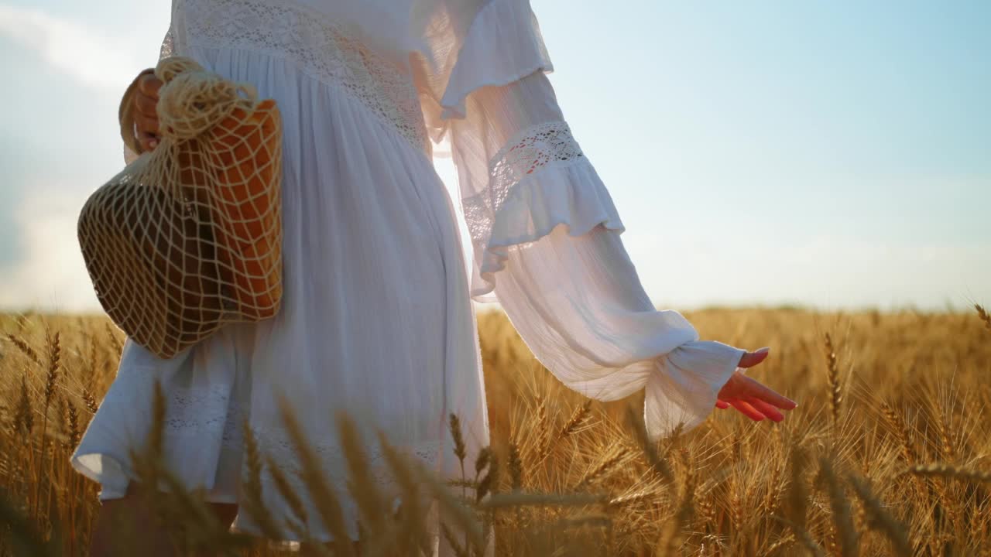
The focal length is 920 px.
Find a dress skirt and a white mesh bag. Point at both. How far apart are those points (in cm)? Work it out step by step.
Dress skirt: at (325, 319), depth ≈ 126.5 cm
White mesh bag: at (190, 214), depth ≈ 113.7 cm
Gap across the image ≈ 19.7 cm
Depth gap = 126.5 - 113.7 = 12.8 cm
Total distance = √(gap across the image² + depth gap²) = √(19.7² + 12.8²) = 23.5 cm
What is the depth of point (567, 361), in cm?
153.4
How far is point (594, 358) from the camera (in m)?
1.48
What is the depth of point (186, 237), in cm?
112.3
